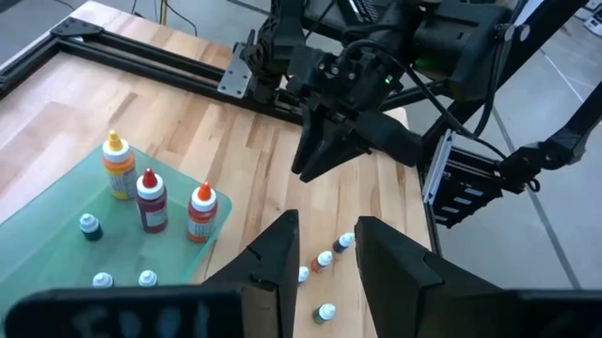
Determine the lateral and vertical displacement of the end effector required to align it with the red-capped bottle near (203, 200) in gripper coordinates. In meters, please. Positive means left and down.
[0.125, 0.093]
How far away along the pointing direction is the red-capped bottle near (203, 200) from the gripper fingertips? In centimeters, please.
21.7
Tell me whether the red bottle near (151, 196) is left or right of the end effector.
left
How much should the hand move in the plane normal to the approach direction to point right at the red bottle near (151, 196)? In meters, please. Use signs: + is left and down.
[0.181, 0.087]
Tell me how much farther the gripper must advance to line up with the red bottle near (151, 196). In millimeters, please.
213
